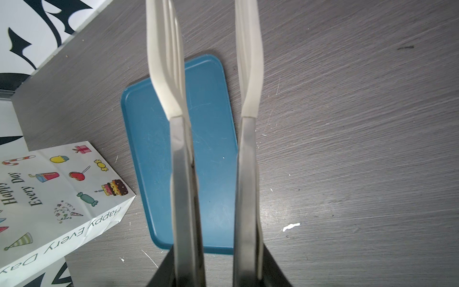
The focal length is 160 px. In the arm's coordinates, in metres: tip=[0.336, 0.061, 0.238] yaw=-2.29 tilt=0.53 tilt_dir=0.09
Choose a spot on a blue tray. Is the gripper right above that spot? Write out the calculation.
Blue tray: pixel (208, 100)
Where the gripper would land: (264, 160)
Gap right in the image ≈ -0.111 m
Gap up in the image ≈ 0.109 m
Image right, in the arm's axes = (cos(yaw), sin(yaw)) = (cos(-2.29), sin(-2.29)) = (-0.659, -0.752)
Image up, in the arm's axes = (-sin(yaw), cos(yaw)) = (0.752, -0.659)
Move = gap right × image right + gap up × image up = -0.111 × (-0.659, -0.752) + 0.109 × (0.752, -0.659) = (0.155, 0.012) m
Goal = tip + move = (0.336, 0.061) + (0.155, 0.012) = (0.491, 0.073) m
Length of the move = √(0.155² + 0.012²) = 0.155 m
Lined up (within 0.02 m)? 0.155 ≥ 0.02, so no
